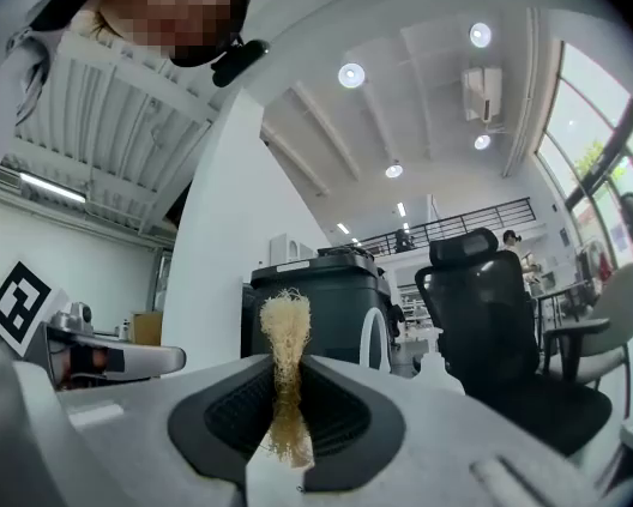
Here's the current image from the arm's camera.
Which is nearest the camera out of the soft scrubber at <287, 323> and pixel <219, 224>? the soft scrubber at <287, 323>
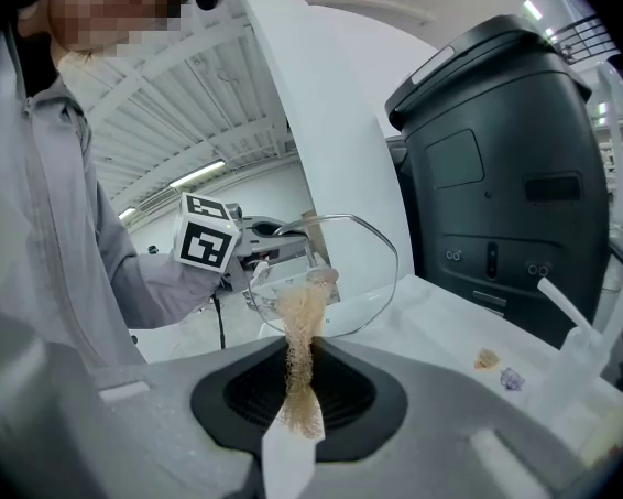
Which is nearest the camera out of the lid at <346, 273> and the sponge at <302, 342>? the sponge
